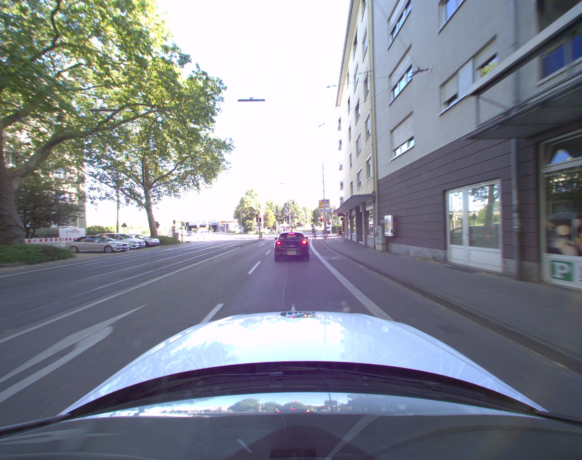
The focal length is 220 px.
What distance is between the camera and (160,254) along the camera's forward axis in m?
15.1

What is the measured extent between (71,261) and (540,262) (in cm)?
2138

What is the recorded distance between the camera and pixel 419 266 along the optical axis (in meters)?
7.24

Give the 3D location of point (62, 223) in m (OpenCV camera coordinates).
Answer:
(-23.98, -0.50, 22.46)

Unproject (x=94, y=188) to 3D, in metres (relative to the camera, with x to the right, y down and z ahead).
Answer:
(-21.83, -4.28, 23.71)

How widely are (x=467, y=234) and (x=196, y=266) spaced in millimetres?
10099

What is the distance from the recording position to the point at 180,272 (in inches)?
318

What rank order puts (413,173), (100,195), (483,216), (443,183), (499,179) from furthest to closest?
(100,195) → (413,173) → (443,183) → (483,216) → (499,179)

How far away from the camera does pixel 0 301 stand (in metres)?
5.05

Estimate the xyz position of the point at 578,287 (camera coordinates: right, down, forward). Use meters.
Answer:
(5.30, 1.09, 4.07)

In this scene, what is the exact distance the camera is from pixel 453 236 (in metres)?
7.18

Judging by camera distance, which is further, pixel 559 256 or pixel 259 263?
pixel 259 263

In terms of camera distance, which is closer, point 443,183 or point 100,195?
point 443,183

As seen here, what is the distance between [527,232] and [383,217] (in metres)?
7.17

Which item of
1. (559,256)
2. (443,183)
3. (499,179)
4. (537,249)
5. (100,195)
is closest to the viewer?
(559,256)

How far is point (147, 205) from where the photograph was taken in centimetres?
2665

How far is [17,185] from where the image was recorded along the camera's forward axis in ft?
43.5

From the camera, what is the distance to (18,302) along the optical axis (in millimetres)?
4909

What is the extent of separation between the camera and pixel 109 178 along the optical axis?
22194 mm

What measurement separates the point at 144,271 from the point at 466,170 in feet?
38.0

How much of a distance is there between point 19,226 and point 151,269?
11.0 metres

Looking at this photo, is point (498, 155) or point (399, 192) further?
point (399, 192)

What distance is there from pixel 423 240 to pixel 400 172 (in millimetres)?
3345
